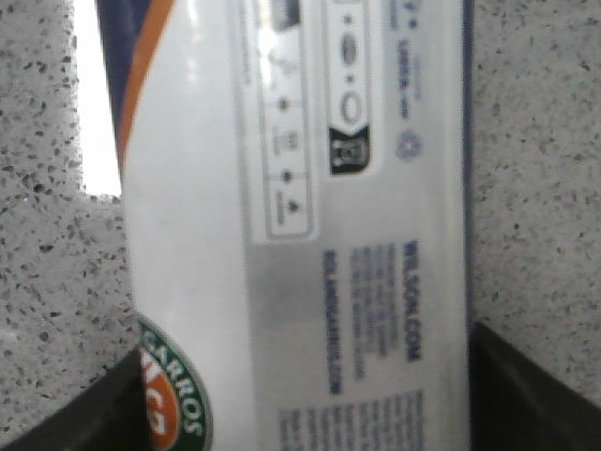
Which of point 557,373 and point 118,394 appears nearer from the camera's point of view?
point 118,394

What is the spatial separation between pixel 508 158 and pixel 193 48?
12.4cm

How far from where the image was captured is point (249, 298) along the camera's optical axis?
0.269ft

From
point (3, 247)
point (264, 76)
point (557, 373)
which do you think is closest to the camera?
point (264, 76)

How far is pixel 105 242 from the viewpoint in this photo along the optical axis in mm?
156

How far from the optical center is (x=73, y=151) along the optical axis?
5.90 inches

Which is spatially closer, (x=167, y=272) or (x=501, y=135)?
(x=167, y=272)

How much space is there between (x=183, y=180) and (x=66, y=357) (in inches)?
4.17

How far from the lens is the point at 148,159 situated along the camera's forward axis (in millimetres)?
81

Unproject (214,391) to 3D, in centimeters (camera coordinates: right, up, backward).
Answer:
(-1.4, -2.6, -8.4)

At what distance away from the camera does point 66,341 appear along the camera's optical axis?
15.9 centimetres

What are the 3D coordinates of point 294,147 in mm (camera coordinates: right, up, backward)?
(-1, 12, -79)

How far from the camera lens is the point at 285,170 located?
7.9 centimetres

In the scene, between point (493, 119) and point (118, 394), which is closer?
point (118, 394)

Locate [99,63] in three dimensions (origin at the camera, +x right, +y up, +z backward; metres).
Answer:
(-0.055, 0.045, -0.147)

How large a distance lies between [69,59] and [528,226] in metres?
0.149

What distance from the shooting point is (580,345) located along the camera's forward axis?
0.610 feet

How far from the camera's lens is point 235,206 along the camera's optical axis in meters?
0.080

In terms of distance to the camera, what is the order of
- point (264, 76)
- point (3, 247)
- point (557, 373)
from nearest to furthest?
point (264, 76) < point (3, 247) < point (557, 373)

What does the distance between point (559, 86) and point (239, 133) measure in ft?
0.430

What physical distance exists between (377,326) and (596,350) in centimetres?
14.0

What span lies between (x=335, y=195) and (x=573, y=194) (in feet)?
0.417

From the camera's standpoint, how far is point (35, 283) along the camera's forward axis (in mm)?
155
